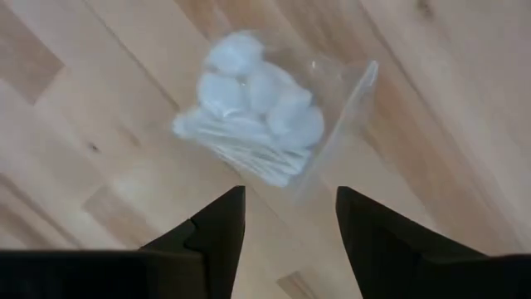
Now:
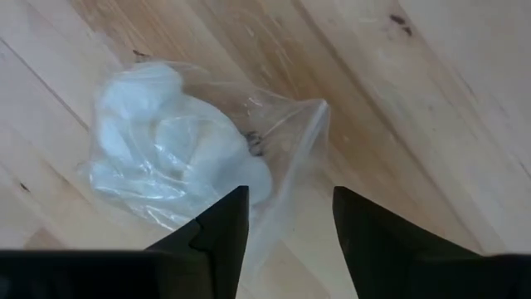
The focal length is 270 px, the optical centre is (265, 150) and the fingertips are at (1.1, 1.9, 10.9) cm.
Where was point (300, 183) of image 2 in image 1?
[346, 130]
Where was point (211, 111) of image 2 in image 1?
[282, 73]
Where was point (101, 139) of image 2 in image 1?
[201, 91]
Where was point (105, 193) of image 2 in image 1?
[190, 139]
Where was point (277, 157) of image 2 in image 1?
[330, 108]
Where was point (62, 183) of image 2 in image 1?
[132, 144]
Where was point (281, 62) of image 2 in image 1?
[334, 35]
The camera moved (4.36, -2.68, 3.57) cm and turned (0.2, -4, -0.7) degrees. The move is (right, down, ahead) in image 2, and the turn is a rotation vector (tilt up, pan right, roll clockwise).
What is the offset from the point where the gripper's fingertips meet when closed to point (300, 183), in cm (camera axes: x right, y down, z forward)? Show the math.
Match in image 1: (346, 130)
Lens distortion: small
Corrected for the turn = (346, 130) rotated by (-0.2, 4, 0.7) degrees = (367, 132)
Shift in x = 367 - 300 = 67 px
Pixels from centre = 367 - 265 = 102 px
Depth = (focal length * move right - pixels from centre * move ahead) / shift = (270 * 4.36 - 102 * 3.57) / 67 = (1177.2 - 364.14) / 67 = 813.06 / 67 = 12.1 cm
Right of the camera = (x - centre x) * depth / focal length = (300 - 265) * 12.1 / 270 = 1.6 cm
Down from the camera = (y - centre y) * depth / focal length = (183 - 150) * 12.1 / 270 = 1.5 cm
From the fingertips = (right, down, depth) - fingertips = (1.6, 1.5, 12.1) - (1.1, 1.9, 10.9) = (0.5, -0.4, 1.2) cm
Is that point where the fingertips would close? maybe
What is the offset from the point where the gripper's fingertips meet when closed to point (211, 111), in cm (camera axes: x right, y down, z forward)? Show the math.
Match in image 1: (282, 73)
Lens distortion: small
Corrected for the turn = (282, 73) rotated by (-0.2, 4, 0.7) degrees = (302, 74)
Shift in x = 302 - 211 = 91 px
Pixels from centre = 302 - 265 = 37 px
Depth = (focal length * move right - pixels from centre * move ahead) / shift = (270 * 4.36 - 37 * 3.57) / 91 = (1177.2 - 132.09) / 91 = 1045.11 / 91 = 11.5 cm
Right of the camera = (x - centre x) * depth / focal length = (211 - 265) * 11.5 / 270 = -2.3 cm
Down from the camera = (y - centre y) * depth / focal length = (111 - 150) * 11.5 / 270 = -1.7 cm
From the fingertips = (right, down, depth) - fingertips = (-2.3, -1.7, 11.5) - (1.1, 1.9, 10.9) = (-3.4, -3.6, 0.6) cm
Is that point where the fingertips would close? no
